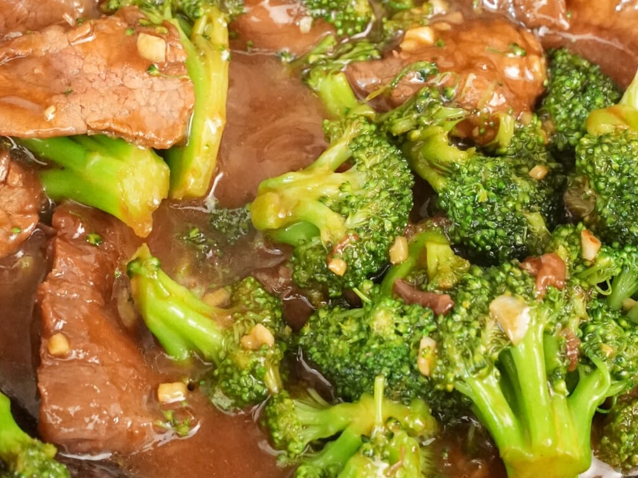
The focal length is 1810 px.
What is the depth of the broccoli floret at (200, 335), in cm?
43.0
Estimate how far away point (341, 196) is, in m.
0.427
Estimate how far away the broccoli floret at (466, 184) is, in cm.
46.7
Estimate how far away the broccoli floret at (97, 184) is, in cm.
45.6
